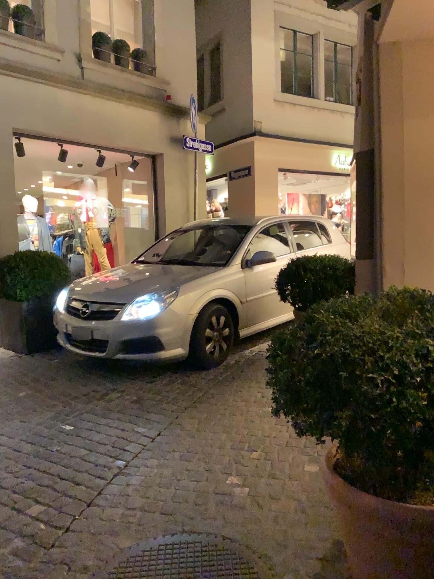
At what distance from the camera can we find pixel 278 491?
2.35 m

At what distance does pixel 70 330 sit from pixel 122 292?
66 centimetres

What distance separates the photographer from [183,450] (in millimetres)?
2848

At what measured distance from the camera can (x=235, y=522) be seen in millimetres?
2119

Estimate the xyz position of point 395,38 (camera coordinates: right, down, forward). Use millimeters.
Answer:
(1543, -2102, 4121)

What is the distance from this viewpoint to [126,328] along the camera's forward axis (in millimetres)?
4180

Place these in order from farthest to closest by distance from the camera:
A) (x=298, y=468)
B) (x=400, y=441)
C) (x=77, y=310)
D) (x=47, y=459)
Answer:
(x=77, y=310) → (x=47, y=459) → (x=298, y=468) → (x=400, y=441)

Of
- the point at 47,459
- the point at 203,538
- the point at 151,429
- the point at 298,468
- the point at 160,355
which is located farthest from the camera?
the point at 160,355

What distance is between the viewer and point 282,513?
2166mm

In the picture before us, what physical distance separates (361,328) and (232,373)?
9.90ft

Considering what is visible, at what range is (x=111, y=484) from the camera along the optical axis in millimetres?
2475

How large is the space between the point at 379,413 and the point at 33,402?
10.1 feet

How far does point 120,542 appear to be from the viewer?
6.61ft

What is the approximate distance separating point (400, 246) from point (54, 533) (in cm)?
346

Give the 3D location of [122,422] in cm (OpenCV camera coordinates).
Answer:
(-64, 95, 327)

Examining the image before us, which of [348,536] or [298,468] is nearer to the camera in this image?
[348,536]

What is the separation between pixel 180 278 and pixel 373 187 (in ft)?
6.38

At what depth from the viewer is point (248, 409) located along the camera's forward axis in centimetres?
344

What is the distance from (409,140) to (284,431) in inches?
106

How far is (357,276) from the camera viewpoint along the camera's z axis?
4.49m

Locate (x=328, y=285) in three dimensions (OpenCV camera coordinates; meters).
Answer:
(1.00, 0.02, 4.31)

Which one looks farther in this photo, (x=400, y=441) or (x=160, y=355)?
(x=160, y=355)

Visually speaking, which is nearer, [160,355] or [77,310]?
[160,355]
